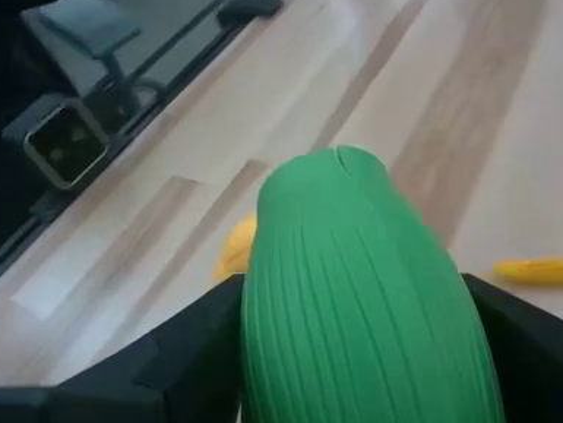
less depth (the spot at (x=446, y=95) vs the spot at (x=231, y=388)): the spot at (x=231, y=388)
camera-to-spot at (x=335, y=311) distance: 7 cm
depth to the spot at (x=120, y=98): 34 cm
